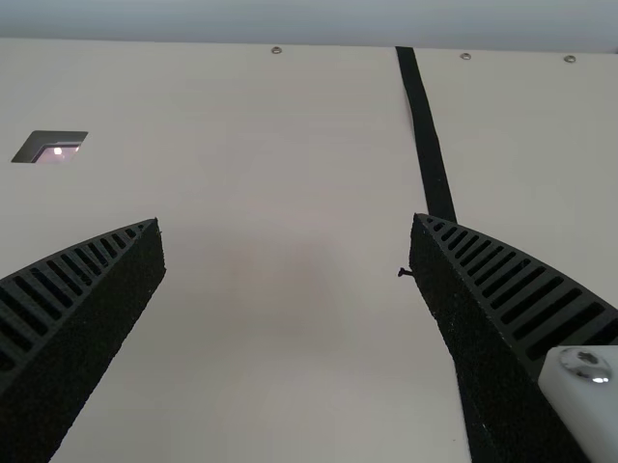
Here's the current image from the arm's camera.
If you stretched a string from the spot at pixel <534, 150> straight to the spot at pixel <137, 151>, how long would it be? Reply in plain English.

They're about 16.7 inches apart.

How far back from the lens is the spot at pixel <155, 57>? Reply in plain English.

The camera is 20.1 inches from the spot at pixel <155, 57>.

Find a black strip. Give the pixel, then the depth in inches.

<425, 135>, 16.4 inches

